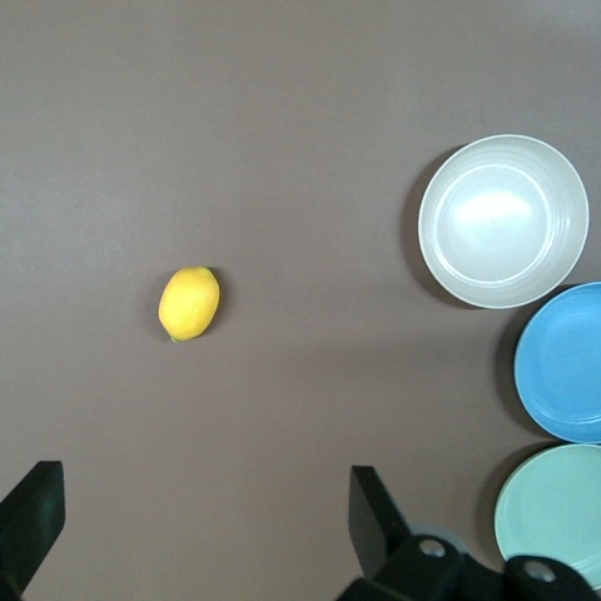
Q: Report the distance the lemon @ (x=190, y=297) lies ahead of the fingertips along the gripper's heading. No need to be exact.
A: 37 cm
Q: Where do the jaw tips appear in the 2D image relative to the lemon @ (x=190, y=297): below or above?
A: below
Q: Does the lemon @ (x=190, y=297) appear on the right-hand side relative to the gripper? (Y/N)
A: N
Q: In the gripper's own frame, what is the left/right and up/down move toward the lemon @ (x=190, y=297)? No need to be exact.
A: left by 4 cm; up by 4 cm
